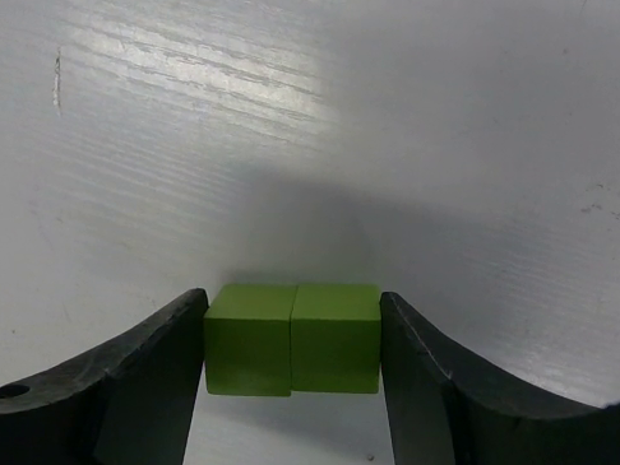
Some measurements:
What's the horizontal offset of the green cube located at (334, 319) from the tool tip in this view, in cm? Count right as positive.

1.2

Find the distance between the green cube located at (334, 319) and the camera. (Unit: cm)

13.4

